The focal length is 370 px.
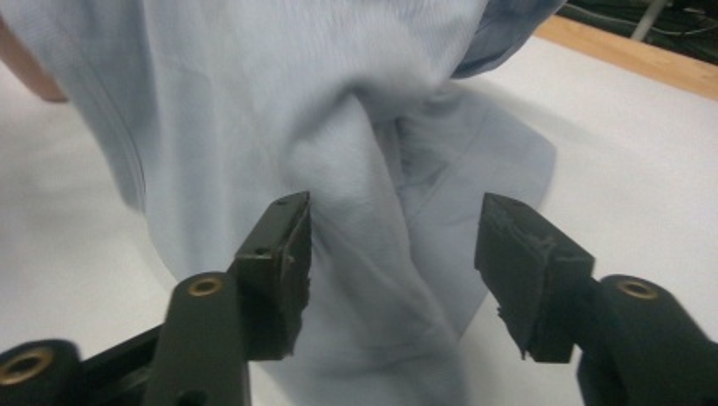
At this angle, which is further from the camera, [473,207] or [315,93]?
[473,207]

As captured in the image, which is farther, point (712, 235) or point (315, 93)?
point (712, 235)

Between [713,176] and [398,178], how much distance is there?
0.204m

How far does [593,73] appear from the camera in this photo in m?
0.309

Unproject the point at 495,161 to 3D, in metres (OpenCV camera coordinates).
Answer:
(0.092, -0.028, 0.248)

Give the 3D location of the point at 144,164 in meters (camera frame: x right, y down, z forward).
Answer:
(-0.108, -0.019, 0.186)

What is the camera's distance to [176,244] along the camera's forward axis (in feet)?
0.621

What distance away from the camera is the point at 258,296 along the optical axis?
0.236ft

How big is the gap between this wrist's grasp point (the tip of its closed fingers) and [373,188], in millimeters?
12

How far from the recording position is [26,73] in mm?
280

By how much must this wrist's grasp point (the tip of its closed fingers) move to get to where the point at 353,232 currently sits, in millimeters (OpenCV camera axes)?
(-11, 3, 5)

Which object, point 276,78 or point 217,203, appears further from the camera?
point 217,203

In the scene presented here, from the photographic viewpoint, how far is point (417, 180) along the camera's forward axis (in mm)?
239

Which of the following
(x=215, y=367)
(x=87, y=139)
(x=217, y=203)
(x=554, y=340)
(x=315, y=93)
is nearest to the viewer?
(x=215, y=367)

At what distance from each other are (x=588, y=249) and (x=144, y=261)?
9.85 inches

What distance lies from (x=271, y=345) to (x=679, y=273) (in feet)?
0.736

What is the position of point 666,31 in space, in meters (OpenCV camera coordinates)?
(1.182, -0.659, 1.405)

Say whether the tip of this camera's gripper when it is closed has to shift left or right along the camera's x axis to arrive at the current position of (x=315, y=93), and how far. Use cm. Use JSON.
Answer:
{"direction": "left", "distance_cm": 2.4}

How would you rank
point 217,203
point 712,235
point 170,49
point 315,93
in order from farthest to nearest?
point 712,235 > point 217,203 > point 170,49 > point 315,93

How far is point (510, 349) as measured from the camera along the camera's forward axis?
0.174m

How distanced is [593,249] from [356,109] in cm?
16.2

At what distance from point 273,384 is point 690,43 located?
1.933 metres

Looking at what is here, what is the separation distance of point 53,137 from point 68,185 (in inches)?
2.28

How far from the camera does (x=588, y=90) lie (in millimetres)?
294

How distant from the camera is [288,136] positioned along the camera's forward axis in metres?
0.120

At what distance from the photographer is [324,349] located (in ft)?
0.503

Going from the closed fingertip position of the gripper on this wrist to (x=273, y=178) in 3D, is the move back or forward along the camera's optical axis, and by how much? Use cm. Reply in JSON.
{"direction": "forward", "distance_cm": 2.3}
